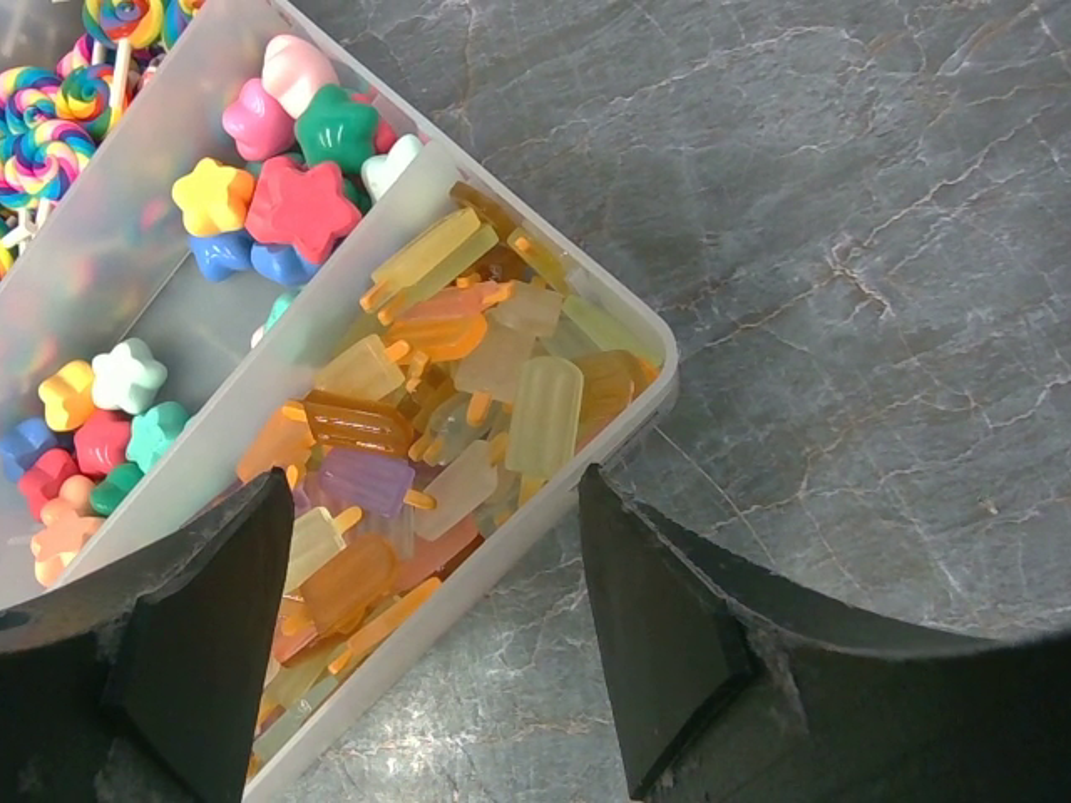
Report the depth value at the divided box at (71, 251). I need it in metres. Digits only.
0.201
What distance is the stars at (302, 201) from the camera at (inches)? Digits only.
7.3
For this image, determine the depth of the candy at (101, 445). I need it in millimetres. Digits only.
224
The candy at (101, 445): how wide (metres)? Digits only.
0.018
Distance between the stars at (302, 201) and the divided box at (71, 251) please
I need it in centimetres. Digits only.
7.0
